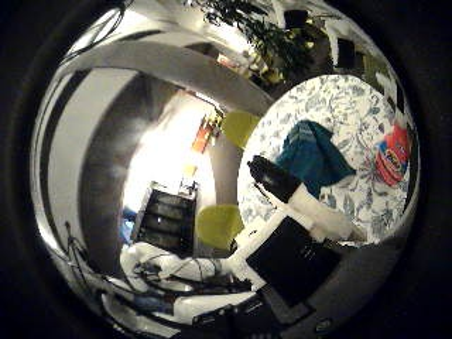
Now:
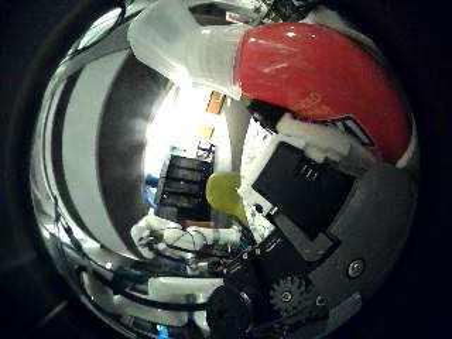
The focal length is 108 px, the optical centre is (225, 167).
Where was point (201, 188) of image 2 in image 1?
[181, 226]
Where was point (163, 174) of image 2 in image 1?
[142, 208]
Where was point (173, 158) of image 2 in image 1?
[154, 193]
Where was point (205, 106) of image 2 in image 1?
[191, 143]
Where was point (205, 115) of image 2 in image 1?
[190, 152]
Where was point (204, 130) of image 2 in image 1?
[187, 167]
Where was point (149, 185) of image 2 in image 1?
[125, 219]
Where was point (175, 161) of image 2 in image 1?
[156, 196]
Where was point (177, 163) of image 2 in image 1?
[157, 198]
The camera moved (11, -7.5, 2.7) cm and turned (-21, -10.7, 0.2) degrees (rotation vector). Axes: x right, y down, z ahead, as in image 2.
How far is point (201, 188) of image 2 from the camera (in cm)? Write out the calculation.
Same point in image 1: (181, 226)
Lens distortion: too large to triangulate
Depth by eye ≈ 395.8 cm
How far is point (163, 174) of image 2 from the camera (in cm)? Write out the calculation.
Same point in image 1: (142, 208)
Lens distortion: too large to triangulate
Depth by eye ≈ 339.5 cm
